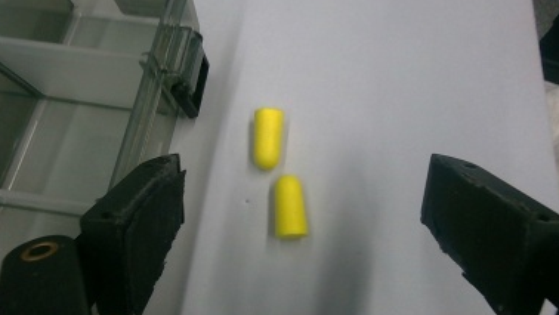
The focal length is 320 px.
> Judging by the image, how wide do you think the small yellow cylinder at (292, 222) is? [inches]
roughly 0.4 inches
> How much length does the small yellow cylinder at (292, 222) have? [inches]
roughly 1.0 inches
